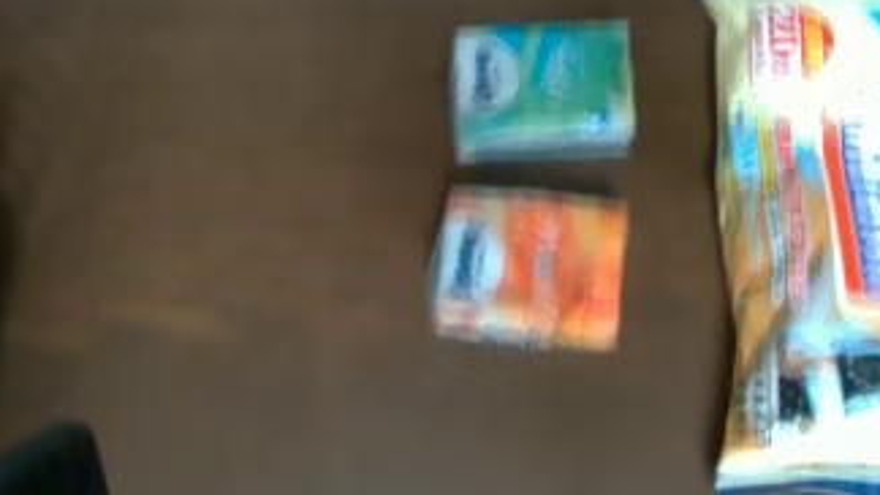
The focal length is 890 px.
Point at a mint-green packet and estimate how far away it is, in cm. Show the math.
Pixel: (539, 74)
Edges: (452, 94), (631, 87)
Size in the image = sqrt((631 - 452)**2 + (94 - 87)**2) = 179 px
Physical size ~ 7.3 cm
Depth = focal length * physical size / size in the image = 890 * 7.3 / 179 = 36.3 cm
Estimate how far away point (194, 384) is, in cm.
34.9
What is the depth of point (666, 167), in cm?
38.1
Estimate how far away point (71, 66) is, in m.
0.40
